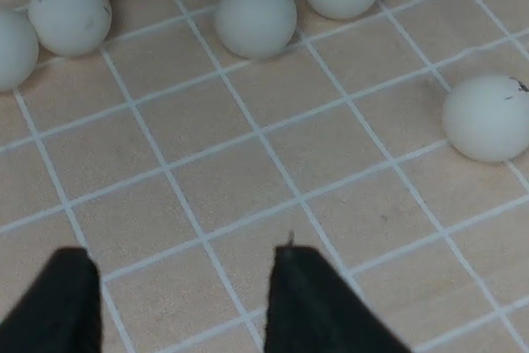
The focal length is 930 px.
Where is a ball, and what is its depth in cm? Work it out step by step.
Location: (491, 111)
Edges: (490, 75), (490, 162)
Apparent size = 162 − 75 = 87 px
True size ≈ 3.8 cm
Distance = focal length × true size ÷ apparent size = 930 × 3.8 ÷ 87 = 40.6 cm
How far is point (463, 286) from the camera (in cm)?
39.1
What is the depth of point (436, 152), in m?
0.431
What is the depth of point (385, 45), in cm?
46.9
